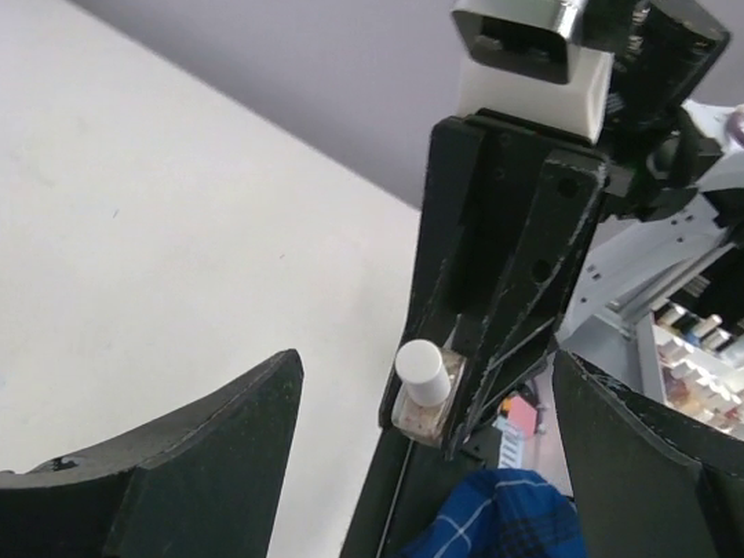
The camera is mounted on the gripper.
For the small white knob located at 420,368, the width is 1.5cm.
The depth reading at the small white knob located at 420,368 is 18.3cm.
